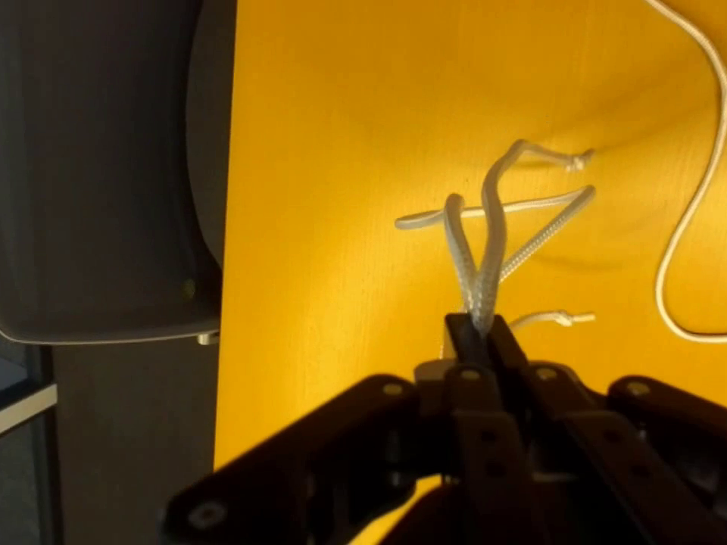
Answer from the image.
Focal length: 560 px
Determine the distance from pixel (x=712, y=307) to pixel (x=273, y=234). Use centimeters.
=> Just about 43.6 centimeters.
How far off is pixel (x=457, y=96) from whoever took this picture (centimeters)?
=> Roughly 50.2 centimeters.
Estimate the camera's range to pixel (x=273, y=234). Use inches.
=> It's roughly 24.8 inches from the lens.
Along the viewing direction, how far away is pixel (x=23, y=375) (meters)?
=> Around 2.369 meters.
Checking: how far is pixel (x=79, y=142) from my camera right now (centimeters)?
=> Maybe 59.7 centimeters.
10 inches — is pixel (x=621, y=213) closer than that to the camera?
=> No
